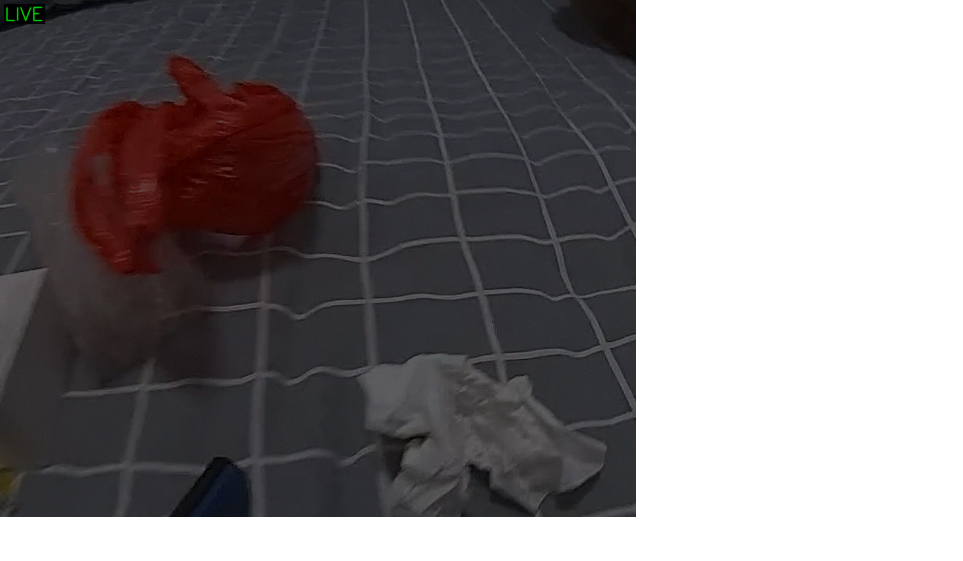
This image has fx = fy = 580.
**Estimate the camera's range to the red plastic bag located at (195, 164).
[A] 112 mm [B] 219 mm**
B

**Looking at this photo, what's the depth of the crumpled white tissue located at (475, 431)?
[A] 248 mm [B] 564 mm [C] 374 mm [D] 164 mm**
D

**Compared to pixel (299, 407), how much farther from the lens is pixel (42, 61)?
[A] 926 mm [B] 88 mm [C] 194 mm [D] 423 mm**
D

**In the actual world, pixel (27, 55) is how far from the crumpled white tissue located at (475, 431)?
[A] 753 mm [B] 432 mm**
A

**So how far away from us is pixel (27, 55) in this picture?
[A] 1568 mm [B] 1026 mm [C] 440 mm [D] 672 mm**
D

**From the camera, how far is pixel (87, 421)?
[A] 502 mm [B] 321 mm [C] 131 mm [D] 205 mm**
D

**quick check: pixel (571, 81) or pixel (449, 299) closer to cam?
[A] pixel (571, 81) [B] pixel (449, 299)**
B

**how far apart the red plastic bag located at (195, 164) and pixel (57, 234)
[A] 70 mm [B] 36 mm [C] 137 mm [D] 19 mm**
A

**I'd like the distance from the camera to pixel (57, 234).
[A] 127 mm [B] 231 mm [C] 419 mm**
B

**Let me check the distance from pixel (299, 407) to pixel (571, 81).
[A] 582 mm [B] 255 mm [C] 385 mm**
C

